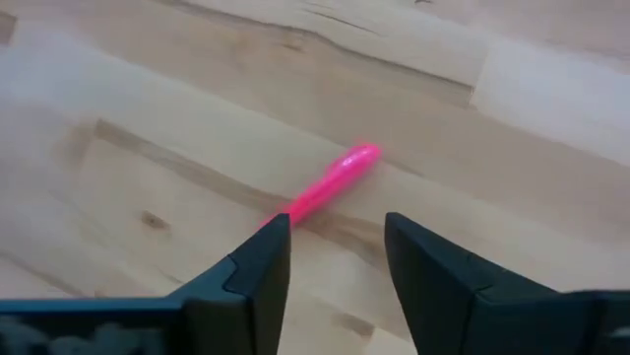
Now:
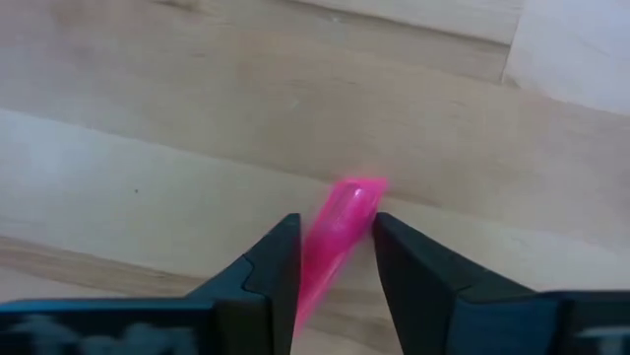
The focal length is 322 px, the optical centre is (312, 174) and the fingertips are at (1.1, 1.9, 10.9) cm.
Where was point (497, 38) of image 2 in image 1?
[466, 82]
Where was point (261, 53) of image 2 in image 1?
[330, 77]
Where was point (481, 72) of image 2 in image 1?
[455, 100]
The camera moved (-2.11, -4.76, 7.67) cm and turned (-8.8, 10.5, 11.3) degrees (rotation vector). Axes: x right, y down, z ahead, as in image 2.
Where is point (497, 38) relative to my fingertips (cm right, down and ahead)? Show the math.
In image 1: (466, 82)
Lens distortion: small
With the camera's turn undone = (466, 82) rotated by (8.8, -10.5, -11.3) degrees = (381, 10)
Shift in x = 381 - 497 = -116 px
Pixels from centre = 381 - 312 = 69 px
Depth = (focal length × move right - pixels from centre × move ahead) / shift = (322 × (-2.11) - 69 × 7.67) / (-116) = (-679.42 - 529.23) / (-116) = -1208.65 / (-116) = 10.4 cm
Right of the camera = (x - centre x) × depth / focal length = (497 - 312) × 10.4 / 322 = 6.0 cm
Down from the camera = (y - centre y) × depth / focal length = (38 - 174) × 10.4 / 322 = -4.4 cm
From the fingertips = (right, down, depth) - fingertips = (6.0, -4.4, 10.4) - (1.1, 1.9, 10.9) = (4.9, -6.3, -0.5) cm
Between the fingers? no
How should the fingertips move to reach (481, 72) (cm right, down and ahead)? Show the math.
In image 1: (455, 100)
Lens distortion: small
With the camera's turn undone = (455, 100) rotated by (8.8, -10.5, -11.3) degrees = (373, 31)
Shift in x = 373 - 481 = -108 px
Pixels from centre = 373 - 312 = 61 px
Depth = (focal length × move right - pixels from centre × move ahead) / shift = (322 × (-2.11) - 61 × 7.67) / (-108) = (-679.42 - 467.87) / (-108) = -1147.29 / (-108) = 10.6 cm
Right of the camera = (x - centre x) × depth / focal length = (481 - 312) × 10.6 / 322 = 5.6 cm
Down from the camera = (y - centre y) × depth / focal length = (72 - 174) × 10.6 / 322 = -3.4 cm
From the fingertips = (right, down, depth) - fingertips = (5.6, -3.4, 10.6) - (1.1, 1.9, 10.9) = (4.5, -5.3, -0.3) cm
Between the fingers? no
